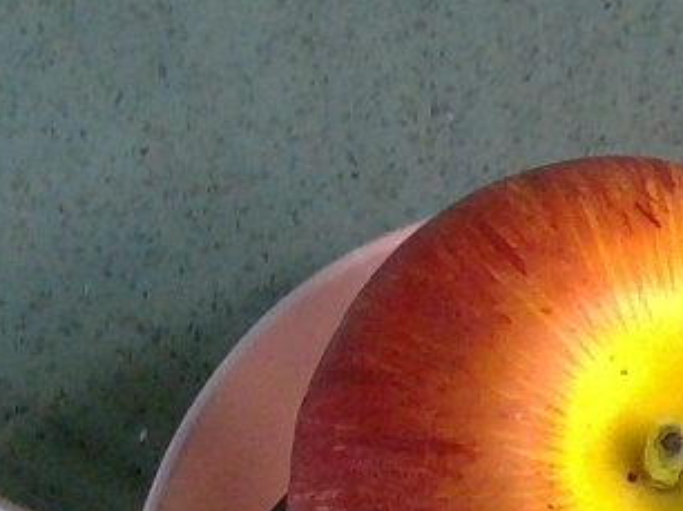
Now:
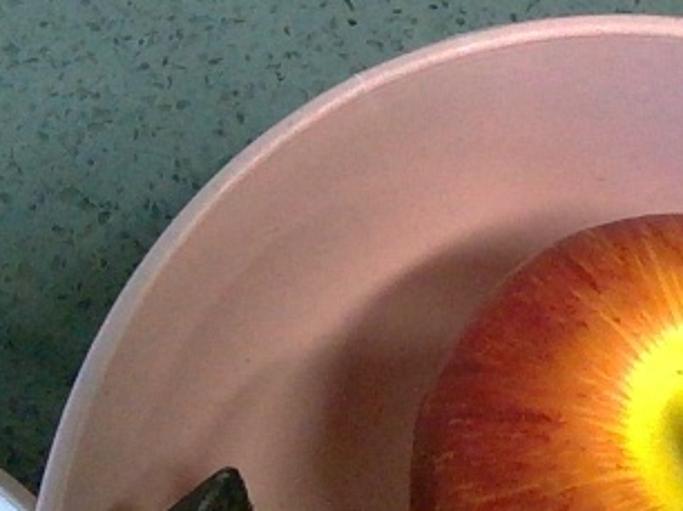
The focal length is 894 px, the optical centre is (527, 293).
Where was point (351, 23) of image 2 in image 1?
[356, 173]
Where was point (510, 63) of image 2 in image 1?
hidden
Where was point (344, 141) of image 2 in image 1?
[345, 295]
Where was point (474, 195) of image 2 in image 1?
hidden
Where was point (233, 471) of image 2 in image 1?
on the gripper
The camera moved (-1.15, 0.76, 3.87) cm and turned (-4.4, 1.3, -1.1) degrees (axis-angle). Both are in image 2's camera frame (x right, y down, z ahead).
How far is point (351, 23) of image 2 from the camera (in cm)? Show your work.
Same point in image 1: (356, 173)
Lens distortion: small
With the camera's turn undone = (356, 173) rotated by (4.4, -1.3, 1.1) degrees = (335, 98)
Parallax in y = 98 - 23 = 75 px
Pixels from centre = 98 - 293 = -195 px
Depth = (focal length · move down - pixels from centre · move ahead) / parallax = (894 · 0.76 - (-195) · 3.87) / 75 = (679.44 - (-754.65)) / 75 = 1434.09 / 75 = 19.1 cm
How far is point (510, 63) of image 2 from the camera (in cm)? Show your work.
Same point in image 1: hidden, so can't triangulate
Depth by eye ≈ 12.2 cm
